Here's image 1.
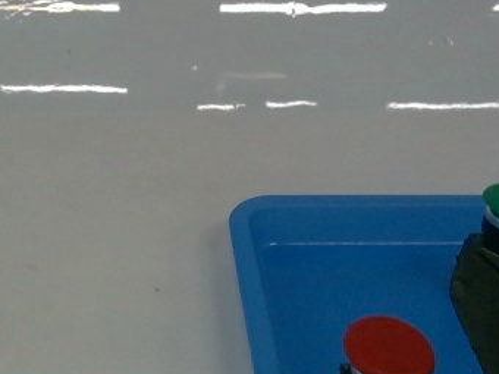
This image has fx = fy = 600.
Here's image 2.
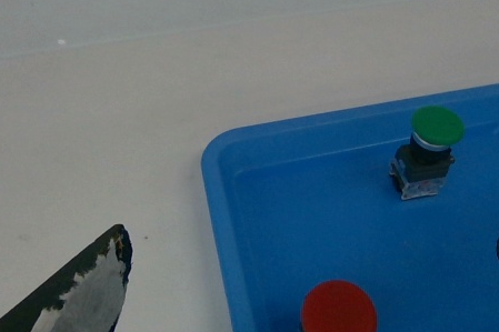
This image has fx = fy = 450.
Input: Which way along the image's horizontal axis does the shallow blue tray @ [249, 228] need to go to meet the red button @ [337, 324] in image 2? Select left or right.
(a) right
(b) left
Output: a
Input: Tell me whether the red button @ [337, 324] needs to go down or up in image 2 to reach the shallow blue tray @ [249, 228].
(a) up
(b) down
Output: a
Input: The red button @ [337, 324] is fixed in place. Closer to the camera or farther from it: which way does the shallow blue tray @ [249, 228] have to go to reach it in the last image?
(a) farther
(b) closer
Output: b
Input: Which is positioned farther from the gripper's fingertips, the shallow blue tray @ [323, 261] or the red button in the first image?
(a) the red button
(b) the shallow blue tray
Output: b
